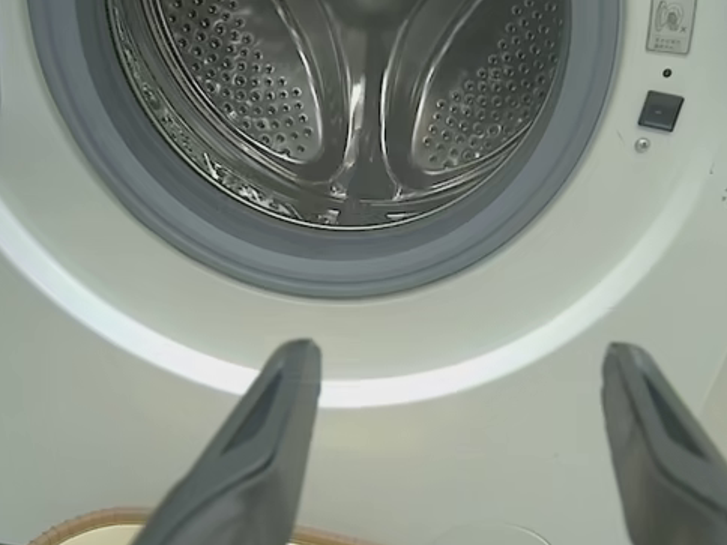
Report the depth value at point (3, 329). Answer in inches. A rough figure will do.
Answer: 21
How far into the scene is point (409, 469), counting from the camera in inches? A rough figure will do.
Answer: 22
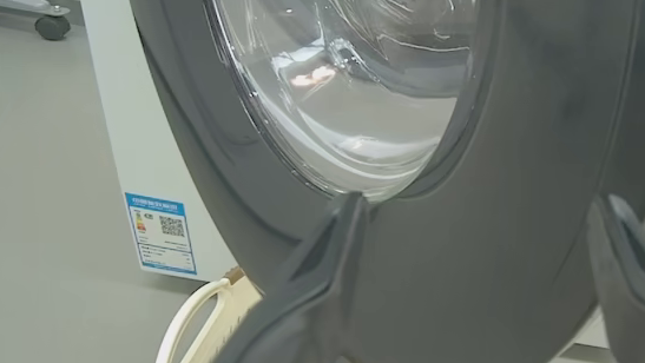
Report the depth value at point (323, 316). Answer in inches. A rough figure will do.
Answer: 4
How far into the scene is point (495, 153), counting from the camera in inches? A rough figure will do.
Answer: 7
